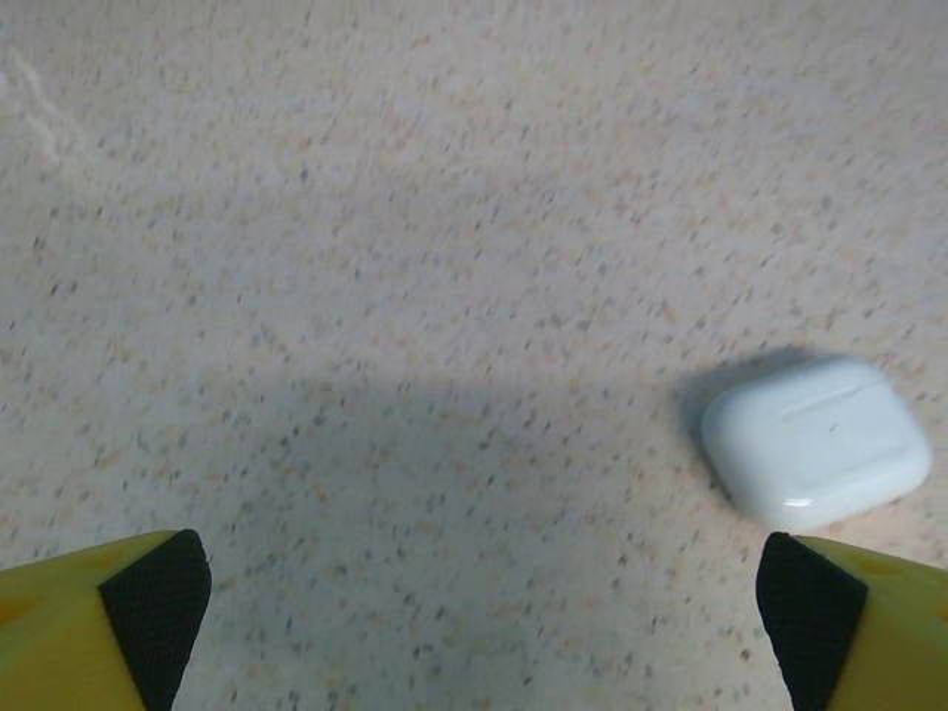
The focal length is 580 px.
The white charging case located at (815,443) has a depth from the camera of 16 cm.
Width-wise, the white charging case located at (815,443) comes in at 6 cm.
